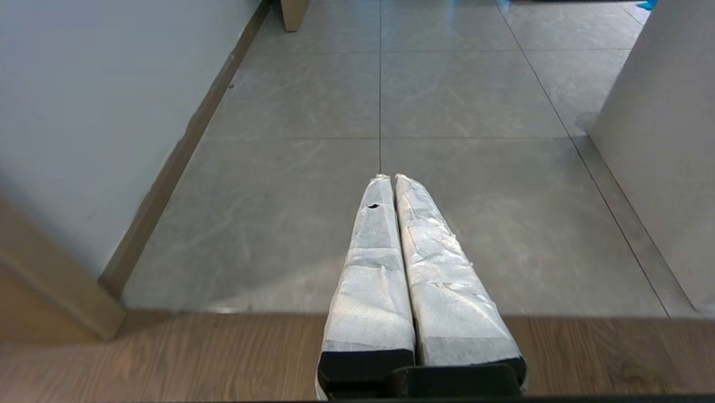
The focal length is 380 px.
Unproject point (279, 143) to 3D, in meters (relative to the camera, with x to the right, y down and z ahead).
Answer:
(-0.257, -0.190, 1.245)

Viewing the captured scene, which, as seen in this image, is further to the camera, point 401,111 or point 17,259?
point 401,111

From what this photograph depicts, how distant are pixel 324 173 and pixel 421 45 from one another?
3.029 ft

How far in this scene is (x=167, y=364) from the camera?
757mm

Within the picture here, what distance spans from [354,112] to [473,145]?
43.5 cm

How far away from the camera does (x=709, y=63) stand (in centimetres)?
76.7

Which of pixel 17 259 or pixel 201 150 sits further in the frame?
pixel 201 150

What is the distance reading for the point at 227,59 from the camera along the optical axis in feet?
5.045

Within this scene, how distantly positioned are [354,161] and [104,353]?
0.782 metres

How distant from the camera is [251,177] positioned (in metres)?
1.133

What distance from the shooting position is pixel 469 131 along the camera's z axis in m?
1.255

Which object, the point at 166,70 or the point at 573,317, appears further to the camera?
the point at 166,70

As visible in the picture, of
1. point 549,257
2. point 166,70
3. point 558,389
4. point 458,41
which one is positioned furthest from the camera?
point 458,41

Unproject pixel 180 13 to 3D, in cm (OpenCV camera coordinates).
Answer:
(-54.6, -57.9, 117.0)

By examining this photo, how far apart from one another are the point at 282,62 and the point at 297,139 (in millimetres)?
566

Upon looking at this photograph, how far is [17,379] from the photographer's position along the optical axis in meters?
0.745

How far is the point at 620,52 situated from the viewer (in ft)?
5.251

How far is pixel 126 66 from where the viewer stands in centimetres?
91.9

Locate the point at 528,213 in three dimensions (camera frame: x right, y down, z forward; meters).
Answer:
(0.455, 0.033, 0.999)

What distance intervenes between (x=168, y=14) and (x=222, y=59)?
39.8 cm

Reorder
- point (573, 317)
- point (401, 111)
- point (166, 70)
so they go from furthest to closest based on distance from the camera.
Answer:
point (401, 111)
point (166, 70)
point (573, 317)

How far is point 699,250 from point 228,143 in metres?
1.278

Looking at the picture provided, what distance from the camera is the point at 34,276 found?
0.624m
